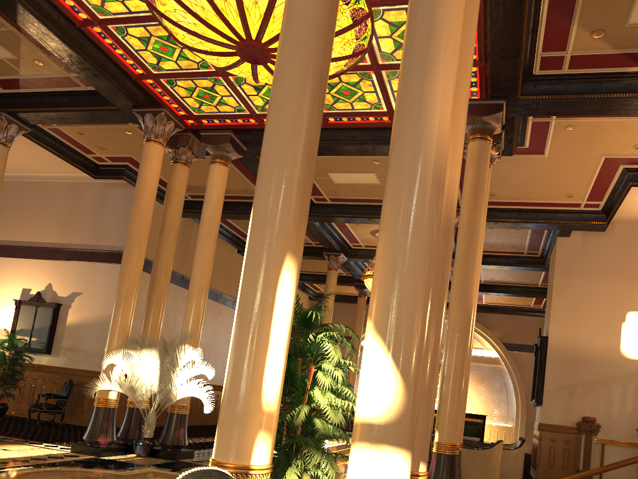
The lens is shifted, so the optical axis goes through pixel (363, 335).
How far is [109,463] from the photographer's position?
8.13 metres

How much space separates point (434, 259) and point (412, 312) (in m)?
0.36

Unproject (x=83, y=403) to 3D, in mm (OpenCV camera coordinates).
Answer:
(-6669, 1629, 13046)

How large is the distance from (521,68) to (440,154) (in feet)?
16.6

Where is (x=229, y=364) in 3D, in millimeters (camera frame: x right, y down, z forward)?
(-770, 166, 3168)

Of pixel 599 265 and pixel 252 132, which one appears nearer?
pixel 252 132

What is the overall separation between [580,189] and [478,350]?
13637mm

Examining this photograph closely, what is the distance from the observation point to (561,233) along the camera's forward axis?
13079 mm

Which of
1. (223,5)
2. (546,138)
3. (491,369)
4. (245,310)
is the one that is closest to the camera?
(245,310)

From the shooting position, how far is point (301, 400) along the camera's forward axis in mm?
3816

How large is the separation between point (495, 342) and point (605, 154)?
48.7 feet

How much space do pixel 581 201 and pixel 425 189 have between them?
1007 centimetres

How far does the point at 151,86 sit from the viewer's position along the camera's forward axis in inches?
361

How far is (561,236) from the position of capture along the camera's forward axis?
13.3 meters

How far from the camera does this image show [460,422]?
7534 millimetres

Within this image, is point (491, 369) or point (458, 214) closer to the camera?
point (458, 214)

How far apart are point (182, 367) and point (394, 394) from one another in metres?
6.85

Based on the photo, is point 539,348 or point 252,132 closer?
point 252,132

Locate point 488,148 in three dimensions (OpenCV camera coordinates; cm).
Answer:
(183, -276, 798)

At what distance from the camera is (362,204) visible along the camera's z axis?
1346 cm

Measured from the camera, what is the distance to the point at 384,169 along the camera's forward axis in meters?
11.4

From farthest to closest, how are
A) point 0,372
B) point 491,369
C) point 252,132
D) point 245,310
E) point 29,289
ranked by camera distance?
point 491,369
point 29,289
point 0,372
point 252,132
point 245,310

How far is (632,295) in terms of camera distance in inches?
502
